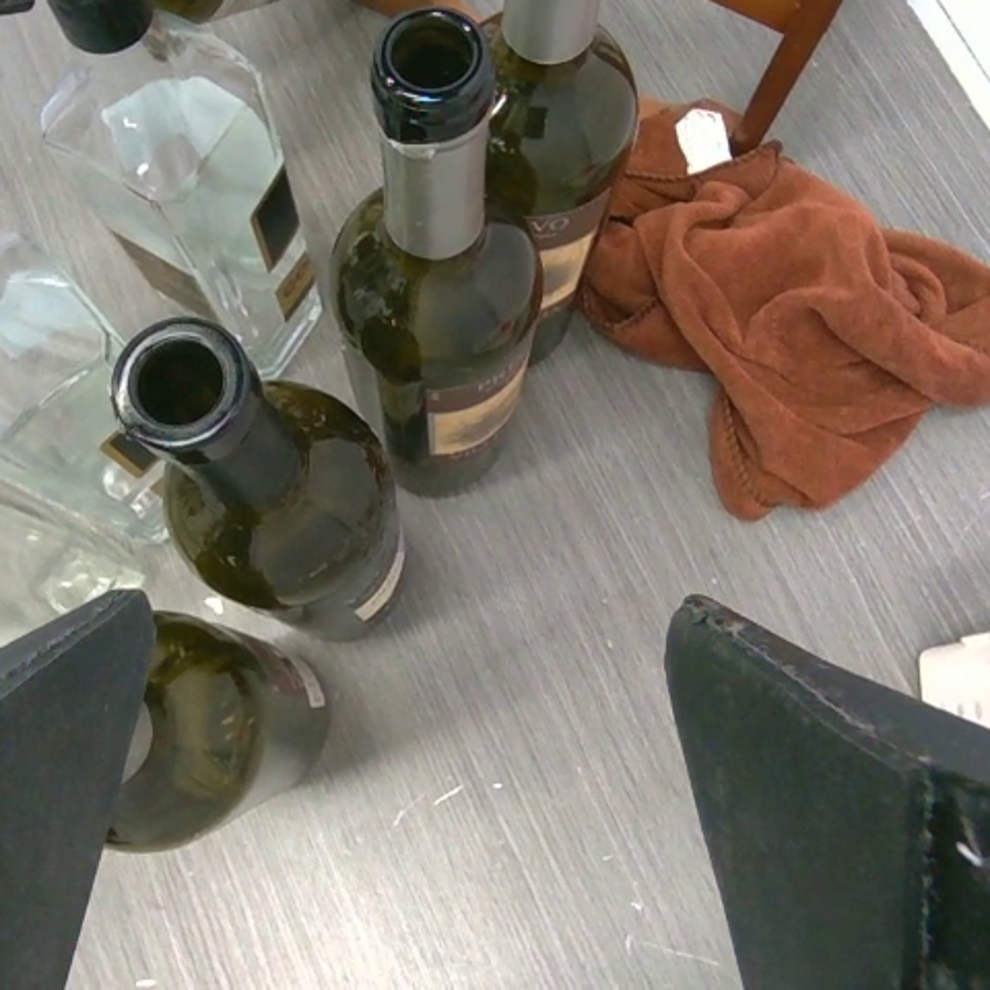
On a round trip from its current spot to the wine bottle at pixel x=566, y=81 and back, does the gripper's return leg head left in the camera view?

Yes.

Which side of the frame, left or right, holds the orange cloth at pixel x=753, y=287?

Right.

